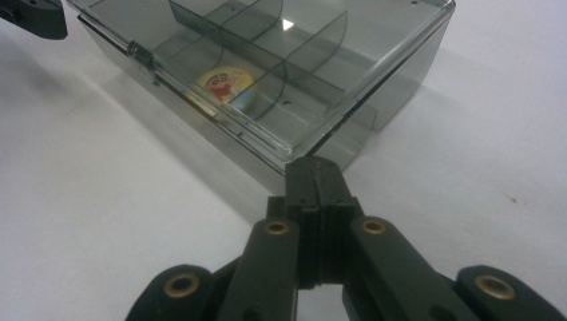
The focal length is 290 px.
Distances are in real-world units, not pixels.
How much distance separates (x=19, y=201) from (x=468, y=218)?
239 millimetres

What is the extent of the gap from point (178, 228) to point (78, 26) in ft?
0.766

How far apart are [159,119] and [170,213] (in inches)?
2.71

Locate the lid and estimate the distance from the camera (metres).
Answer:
[226, 83], 0.185 metres

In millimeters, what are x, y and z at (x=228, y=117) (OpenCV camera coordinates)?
(-23, -18, 120)

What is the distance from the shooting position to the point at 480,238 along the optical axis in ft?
0.423

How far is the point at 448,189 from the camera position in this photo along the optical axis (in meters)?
0.143

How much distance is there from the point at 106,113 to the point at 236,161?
0.359 feet

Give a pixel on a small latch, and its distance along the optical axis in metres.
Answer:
(141, 54), 0.144 metres

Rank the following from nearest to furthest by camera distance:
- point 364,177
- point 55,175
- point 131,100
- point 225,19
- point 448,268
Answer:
point 448,268 < point 364,177 < point 55,175 < point 131,100 < point 225,19

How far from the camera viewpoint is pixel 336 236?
7.4 cm

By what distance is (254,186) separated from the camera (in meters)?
0.154

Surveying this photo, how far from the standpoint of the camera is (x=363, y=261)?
0.061m

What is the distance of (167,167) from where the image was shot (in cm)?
16.7

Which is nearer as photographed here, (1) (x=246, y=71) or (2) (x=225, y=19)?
(1) (x=246, y=71)

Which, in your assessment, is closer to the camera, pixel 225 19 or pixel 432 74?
pixel 432 74

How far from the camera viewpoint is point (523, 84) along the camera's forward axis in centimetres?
17.4

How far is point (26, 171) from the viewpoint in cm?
17.6

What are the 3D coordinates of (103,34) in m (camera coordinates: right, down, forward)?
(-0.102, -0.072, 0.163)
